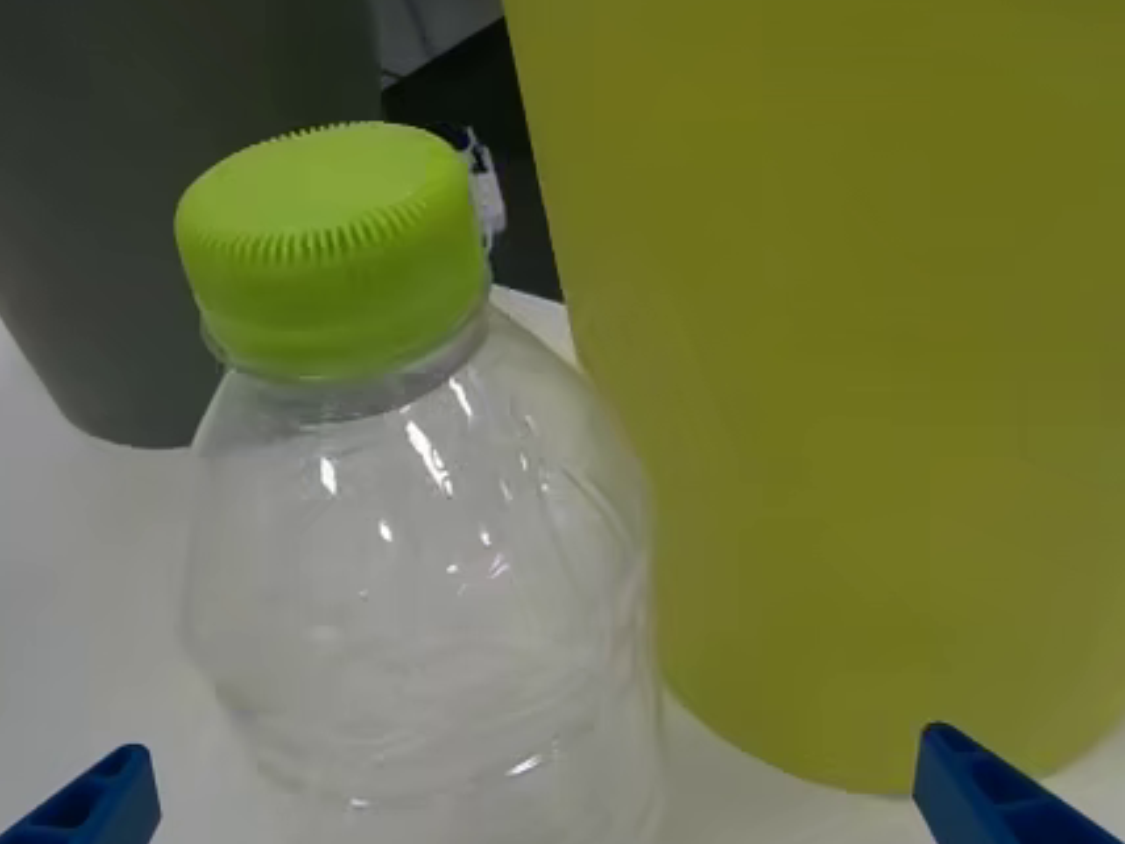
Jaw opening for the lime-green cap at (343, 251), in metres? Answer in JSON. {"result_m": 0.029}
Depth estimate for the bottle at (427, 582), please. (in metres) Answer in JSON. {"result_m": 0.114}
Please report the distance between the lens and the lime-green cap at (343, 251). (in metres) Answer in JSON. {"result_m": 0.098}
